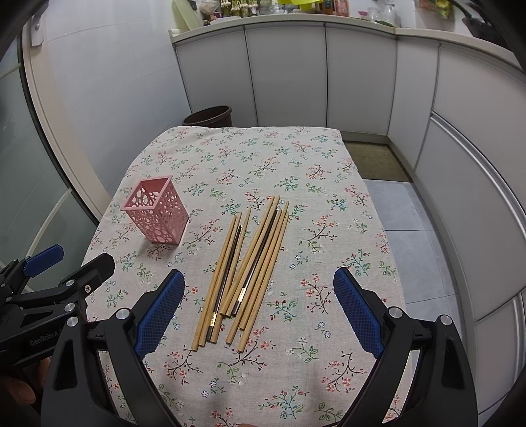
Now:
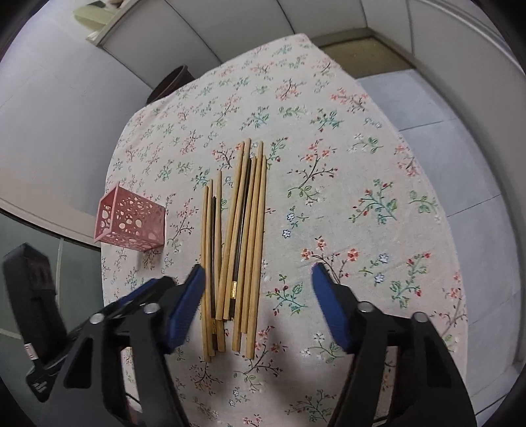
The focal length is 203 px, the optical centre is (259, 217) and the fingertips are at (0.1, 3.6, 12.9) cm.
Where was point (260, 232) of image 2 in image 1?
[273, 261]
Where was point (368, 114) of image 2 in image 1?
[366, 208]
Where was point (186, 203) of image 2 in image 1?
[212, 221]
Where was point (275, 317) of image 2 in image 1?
[271, 321]
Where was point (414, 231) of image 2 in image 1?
[378, 285]
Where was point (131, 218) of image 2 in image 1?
[167, 209]
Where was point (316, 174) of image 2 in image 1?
[321, 235]
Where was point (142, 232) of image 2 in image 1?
[169, 225]
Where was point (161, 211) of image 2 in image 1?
[185, 217]
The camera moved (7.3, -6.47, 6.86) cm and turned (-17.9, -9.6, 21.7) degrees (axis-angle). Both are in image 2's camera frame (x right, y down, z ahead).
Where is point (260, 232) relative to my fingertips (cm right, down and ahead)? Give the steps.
Match in image 1: (273, 261)
Lens distortion: small
Corrected for the turn = (273, 261) rotated by (17.9, 9.6, -21.7) degrees = (311, 184)
Disparity in x = 311 - 260 = 51 px
Pixels from centre = 311 - 259 = 52 px
Depth = (focal length × move right - pixels from centre × move ahead) / disparity = (203 × 7.3 - 52 × 6.86) / 51 = (1481.9 - 356.72) / 51 = 1125.18 / 51 = 22.1 cm
Right of the camera = (x - centre x) × depth / focal length = (260 - 259) × 22.1 / 203 = 0.1 cm
Down from the camera = (y - centre y) × depth / focal length = (232 - 217) × 22.1 / 203 = 1.6 cm
From the fingertips = (right, down, depth) - fingertips = (0.1, 1.6, 22.1) - (0.1, 3.6, 12.9) = (0.0, -2.0, 9.2) cm
If I closed now, would that point be between the fingertips? no
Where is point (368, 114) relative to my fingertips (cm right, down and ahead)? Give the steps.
Match in image 1: (366, 208)
Lens distortion: too large to triangulate
Depth by eye ≈ 20.2 cm
Right of the camera ≈ 13.6 cm
Down from the camera ≈ -12.9 cm
From the fingertips = (right, down, depth) - fingertips = (13.6, -12.9, 20.2) - (0.1, 3.6, 12.9) = (13.5, -16.5, 7.3) cm
If I closed now, would that point be between the fingertips? no
